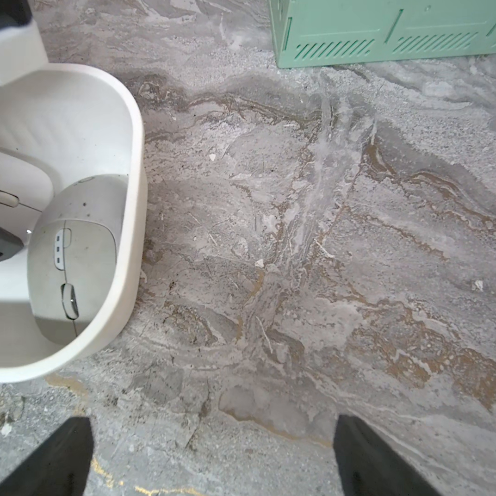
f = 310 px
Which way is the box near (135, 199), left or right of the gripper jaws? Left, as far as I can tell.
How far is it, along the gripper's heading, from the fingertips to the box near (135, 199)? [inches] 4 in along the approach axis.
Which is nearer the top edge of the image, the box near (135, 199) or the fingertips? The box near (135, 199) is nearer the top of the image than the fingertips.
